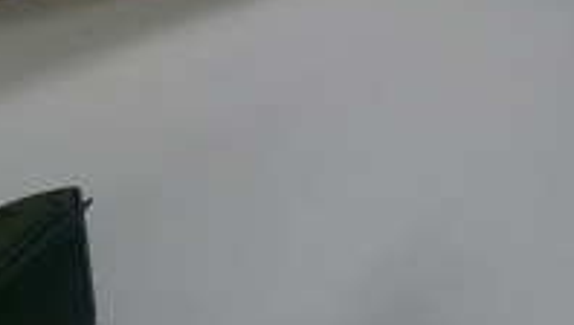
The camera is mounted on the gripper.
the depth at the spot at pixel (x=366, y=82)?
21.8 cm or so.
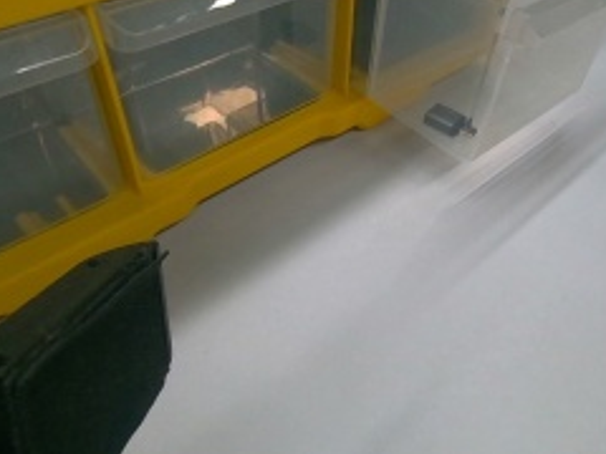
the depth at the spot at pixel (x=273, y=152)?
27.7 cm or so.
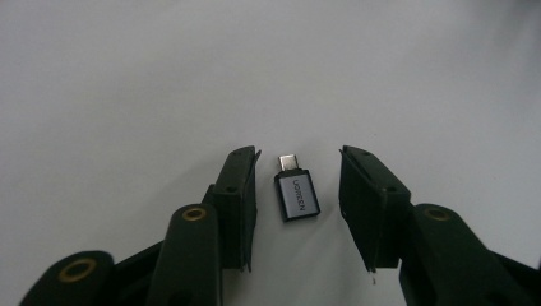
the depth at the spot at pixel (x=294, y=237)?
10.7 cm or so.
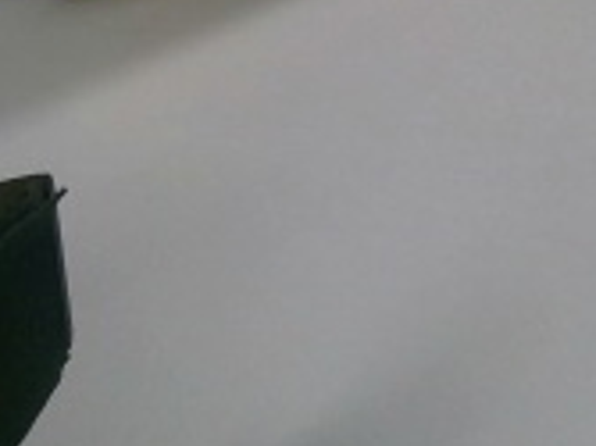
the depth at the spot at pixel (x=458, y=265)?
18.3 cm or so.
